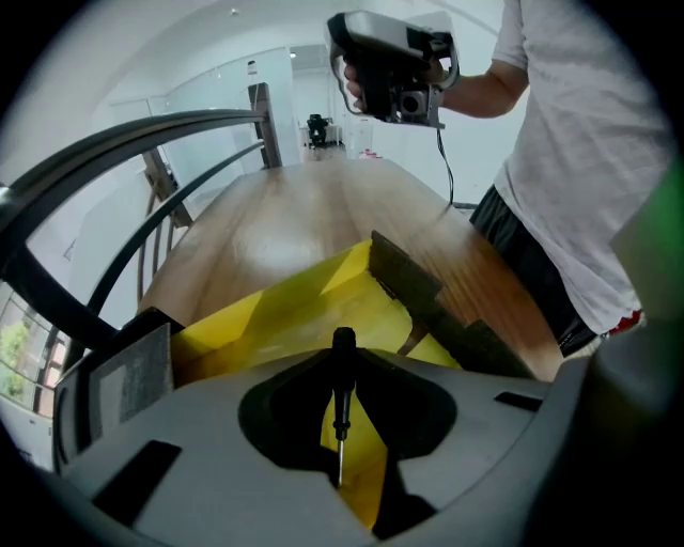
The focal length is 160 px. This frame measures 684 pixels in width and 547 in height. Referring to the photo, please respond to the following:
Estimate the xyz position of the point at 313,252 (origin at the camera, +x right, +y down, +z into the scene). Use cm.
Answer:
(-3.7, -2.6, 20.1)

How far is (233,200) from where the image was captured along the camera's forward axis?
31.9cm

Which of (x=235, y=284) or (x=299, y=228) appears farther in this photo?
(x=299, y=228)

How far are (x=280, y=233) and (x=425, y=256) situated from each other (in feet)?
0.680

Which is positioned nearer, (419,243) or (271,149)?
(419,243)

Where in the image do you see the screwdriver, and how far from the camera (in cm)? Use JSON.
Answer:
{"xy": [343, 377], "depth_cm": 9.7}

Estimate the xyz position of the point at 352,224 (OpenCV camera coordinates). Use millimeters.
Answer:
(14, -74, 240)

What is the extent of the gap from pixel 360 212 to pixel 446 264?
15.9 cm

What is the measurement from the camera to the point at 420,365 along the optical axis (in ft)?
0.248

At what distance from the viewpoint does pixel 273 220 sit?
0.818 feet

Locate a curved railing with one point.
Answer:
(128, 149)

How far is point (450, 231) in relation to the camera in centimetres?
23.7

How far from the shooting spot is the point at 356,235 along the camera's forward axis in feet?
0.736

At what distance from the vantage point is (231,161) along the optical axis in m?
0.546

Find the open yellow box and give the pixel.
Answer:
(281,313)

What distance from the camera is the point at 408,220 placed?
0.251 metres

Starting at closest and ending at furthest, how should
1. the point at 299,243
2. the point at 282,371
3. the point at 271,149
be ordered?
1. the point at 282,371
2. the point at 299,243
3. the point at 271,149

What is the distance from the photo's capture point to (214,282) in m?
0.168

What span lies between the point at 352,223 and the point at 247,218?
18.9cm

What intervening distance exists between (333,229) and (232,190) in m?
0.355
